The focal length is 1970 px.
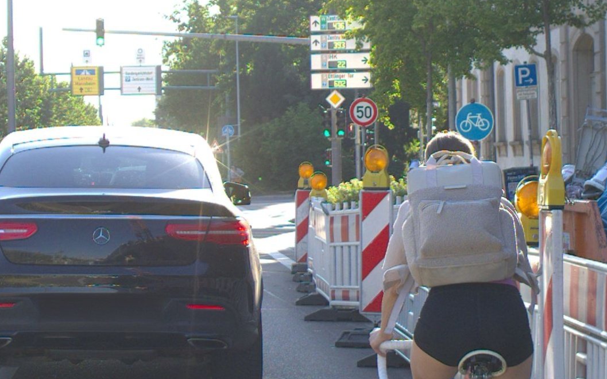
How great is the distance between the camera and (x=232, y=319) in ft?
37.0

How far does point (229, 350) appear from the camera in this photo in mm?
11699

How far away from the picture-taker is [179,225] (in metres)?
11.3

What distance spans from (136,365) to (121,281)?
0.74m

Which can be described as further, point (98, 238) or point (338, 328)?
point (338, 328)

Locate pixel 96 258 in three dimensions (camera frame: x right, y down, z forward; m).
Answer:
(-1.19, 0.40, 11.28)

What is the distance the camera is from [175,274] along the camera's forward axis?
11335 mm

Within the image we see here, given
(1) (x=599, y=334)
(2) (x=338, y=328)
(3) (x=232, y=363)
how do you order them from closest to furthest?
1. (1) (x=599, y=334)
2. (3) (x=232, y=363)
3. (2) (x=338, y=328)

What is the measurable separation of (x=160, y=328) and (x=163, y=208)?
683mm

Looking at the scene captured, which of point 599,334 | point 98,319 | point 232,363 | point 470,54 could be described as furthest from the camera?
point 470,54

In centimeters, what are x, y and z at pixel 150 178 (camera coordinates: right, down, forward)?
(-90, -6, 1153)

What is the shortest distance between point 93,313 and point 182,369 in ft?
3.97

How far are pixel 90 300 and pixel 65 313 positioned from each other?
6.3 inches

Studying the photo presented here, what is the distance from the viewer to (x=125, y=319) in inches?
442

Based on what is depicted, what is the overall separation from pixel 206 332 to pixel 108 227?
828mm

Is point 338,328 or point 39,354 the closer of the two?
point 39,354

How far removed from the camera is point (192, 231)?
37.1 feet

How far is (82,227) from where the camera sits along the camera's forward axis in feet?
37.3

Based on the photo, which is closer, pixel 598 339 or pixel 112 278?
pixel 598 339

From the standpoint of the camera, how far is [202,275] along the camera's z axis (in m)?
11.3

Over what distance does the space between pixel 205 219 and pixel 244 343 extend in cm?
75

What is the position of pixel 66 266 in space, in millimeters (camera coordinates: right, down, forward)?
(-1356, 441, 11220)

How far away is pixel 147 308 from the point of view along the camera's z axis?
11.3 metres
